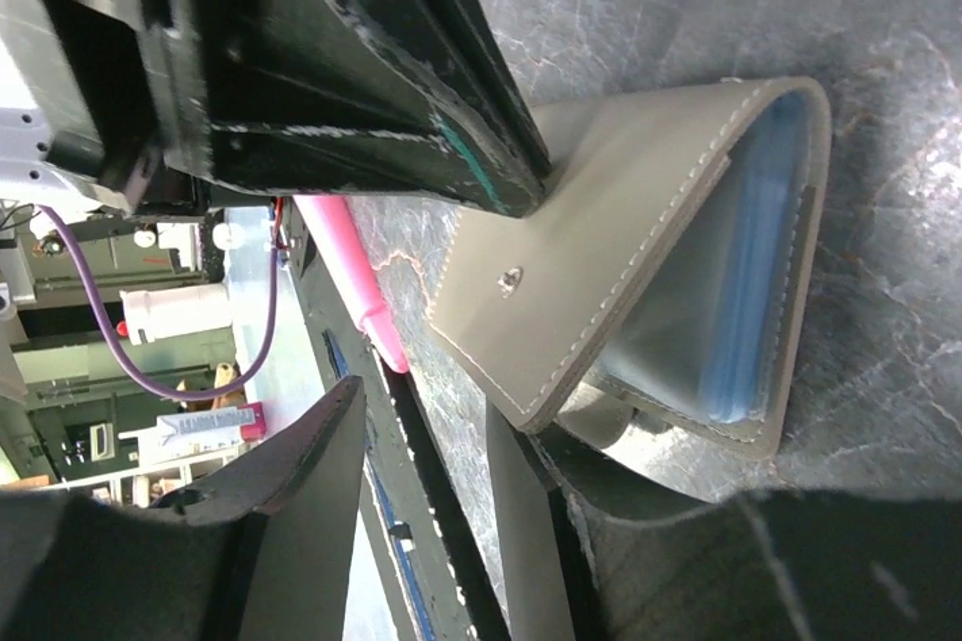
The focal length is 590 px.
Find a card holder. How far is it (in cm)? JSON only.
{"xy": [629, 292], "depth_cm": 10.2}
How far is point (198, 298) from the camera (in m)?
0.992
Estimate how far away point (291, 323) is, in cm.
53.8
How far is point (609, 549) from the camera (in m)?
0.049
